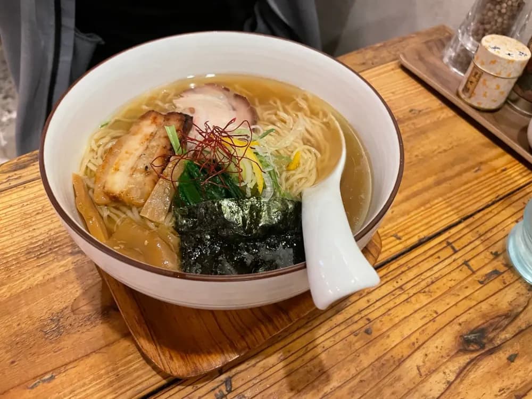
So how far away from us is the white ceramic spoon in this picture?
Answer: Somewhere near 29.5 cm.
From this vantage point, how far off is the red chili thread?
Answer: Maybe 39.2 cm.
